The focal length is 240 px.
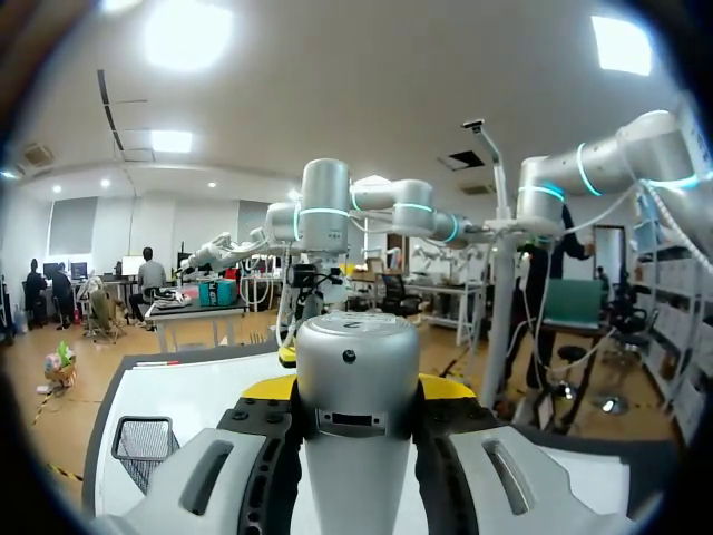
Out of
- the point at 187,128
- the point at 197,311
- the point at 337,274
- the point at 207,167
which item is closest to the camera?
the point at 337,274

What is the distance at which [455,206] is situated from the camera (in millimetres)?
4563

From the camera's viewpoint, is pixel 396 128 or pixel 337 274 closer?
pixel 337 274

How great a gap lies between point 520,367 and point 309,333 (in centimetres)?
264.9

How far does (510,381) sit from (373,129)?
10.081 ft

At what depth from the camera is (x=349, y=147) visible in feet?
9.572

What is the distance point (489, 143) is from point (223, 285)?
5.486ft

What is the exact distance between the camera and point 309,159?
128.80 inches

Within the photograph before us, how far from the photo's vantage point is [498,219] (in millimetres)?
896

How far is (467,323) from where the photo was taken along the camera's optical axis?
3037 millimetres

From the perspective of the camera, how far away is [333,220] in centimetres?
42.3

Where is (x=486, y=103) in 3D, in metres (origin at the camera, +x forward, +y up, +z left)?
(1.611, 1.699, -1.218)

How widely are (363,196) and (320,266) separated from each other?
0.436 metres

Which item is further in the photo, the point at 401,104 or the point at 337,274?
the point at 401,104

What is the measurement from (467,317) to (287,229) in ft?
10.744

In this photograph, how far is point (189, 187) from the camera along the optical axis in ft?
11.219

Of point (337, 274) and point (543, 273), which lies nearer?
point (337, 274)

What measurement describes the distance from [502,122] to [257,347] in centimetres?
292.3

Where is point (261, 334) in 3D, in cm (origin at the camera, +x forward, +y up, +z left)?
(298.1, -81.7, 139.6)

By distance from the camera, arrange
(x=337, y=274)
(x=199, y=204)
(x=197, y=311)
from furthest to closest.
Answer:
(x=199, y=204), (x=197, y=311), (x=337, y=274)

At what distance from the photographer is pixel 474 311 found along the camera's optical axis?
3232 millimetres

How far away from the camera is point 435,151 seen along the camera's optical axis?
2824mm

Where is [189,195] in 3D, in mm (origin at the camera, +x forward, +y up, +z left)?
(3621, 1619, 3474)
